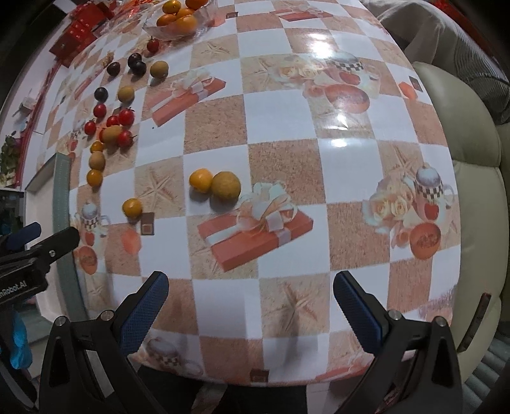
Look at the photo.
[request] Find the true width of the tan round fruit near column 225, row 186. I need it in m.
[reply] About 0.025 m.
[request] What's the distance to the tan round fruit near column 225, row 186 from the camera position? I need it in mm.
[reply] Maybe 159 mm.
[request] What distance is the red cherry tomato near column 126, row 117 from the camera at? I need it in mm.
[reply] Roughly 187 mm from the viewpoint.
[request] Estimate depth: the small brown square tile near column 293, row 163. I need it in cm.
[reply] About 17.4 cm.
